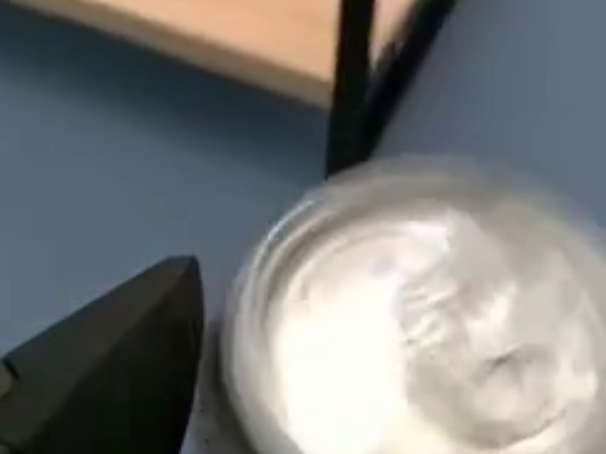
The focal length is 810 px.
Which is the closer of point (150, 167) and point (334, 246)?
point (334, 246)

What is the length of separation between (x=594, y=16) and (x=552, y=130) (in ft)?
0.285

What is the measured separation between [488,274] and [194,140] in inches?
7.58

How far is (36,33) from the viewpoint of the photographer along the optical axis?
32.2 cm

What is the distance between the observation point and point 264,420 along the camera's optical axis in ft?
0.324

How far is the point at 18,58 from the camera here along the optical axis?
1.022ft

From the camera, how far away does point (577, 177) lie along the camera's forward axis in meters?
0.283

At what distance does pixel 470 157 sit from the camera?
286 millimetres

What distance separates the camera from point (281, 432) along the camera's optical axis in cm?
9.8

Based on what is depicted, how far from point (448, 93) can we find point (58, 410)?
258mm

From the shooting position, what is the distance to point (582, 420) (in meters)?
0.098

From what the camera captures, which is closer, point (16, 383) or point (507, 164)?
point (16, 383)

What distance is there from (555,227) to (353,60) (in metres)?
0.132

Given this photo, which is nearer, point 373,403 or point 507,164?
point 373,403

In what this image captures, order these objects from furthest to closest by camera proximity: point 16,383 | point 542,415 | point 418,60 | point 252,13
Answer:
1. point 418,60
2. point 252,13
3. point 542,415
4. point 16,383

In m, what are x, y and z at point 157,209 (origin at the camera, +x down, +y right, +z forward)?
(-0.006, -0.045, 0.267)

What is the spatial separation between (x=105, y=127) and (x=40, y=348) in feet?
0.710

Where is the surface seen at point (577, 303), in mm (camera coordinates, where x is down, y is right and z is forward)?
(11, 38, 107)

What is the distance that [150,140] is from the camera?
11.30 inches

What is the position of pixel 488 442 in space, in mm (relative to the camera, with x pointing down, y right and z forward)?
(26, 22, 96)

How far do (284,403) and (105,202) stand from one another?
180mm

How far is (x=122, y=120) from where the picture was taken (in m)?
0.293

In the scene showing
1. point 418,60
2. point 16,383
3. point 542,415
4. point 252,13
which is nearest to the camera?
point 16,383
